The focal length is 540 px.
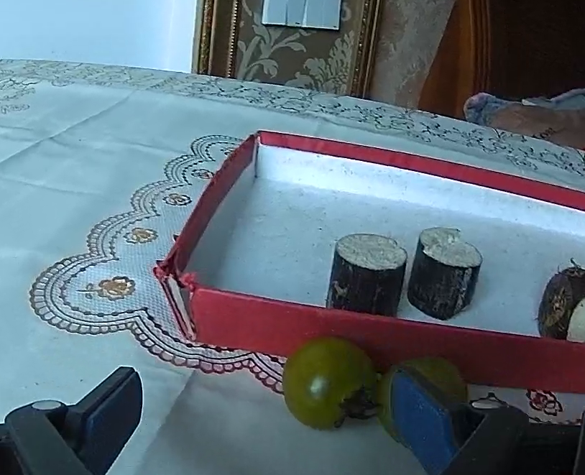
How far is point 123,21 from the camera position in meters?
0.837

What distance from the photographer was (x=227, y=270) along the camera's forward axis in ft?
0.890

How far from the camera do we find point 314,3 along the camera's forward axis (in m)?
0.963

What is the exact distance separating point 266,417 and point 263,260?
0.358ft

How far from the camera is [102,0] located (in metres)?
0.804

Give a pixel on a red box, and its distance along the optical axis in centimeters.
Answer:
(453, 345), 20.4 centimeters

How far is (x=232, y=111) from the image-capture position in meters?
0.530

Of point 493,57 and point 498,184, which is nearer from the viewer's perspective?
point 498,184

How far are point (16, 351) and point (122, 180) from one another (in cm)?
18.0

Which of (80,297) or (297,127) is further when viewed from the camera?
(297,127)

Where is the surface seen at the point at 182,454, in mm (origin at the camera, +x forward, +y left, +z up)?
(168, 36, -73)

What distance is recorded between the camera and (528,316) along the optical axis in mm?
271

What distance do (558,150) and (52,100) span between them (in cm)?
59.9

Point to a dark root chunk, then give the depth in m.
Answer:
(572, 305), 0.228 m

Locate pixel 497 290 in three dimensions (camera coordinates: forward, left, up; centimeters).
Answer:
(28.9, -11.7, -3.0)

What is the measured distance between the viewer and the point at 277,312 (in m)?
0.200

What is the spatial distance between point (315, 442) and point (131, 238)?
15.9 centimetres

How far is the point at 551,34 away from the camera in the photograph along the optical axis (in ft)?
4.523

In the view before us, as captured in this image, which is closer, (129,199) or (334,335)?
(334,335)
